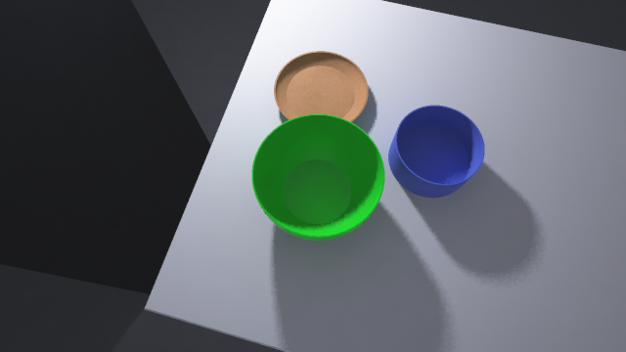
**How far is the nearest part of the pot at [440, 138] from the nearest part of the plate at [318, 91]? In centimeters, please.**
5.7cm

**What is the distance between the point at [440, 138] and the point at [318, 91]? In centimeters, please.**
18.8cm

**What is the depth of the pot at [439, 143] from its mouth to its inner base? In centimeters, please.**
4.7cm

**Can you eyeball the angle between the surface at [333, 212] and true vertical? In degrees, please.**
89°

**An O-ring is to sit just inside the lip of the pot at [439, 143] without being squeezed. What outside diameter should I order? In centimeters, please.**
10.9cm

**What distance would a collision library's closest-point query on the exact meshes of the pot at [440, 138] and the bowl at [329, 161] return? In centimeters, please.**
2.9cm

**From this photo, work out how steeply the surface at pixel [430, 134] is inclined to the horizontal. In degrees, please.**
0°

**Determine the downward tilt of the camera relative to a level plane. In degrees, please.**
68°

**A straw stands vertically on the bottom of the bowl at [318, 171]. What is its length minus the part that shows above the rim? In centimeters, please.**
6.7cm

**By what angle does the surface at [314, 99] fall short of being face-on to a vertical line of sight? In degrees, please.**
0°

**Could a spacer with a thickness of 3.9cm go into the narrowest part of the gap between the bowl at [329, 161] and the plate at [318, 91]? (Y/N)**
N

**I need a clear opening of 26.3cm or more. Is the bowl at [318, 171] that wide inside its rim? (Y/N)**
N

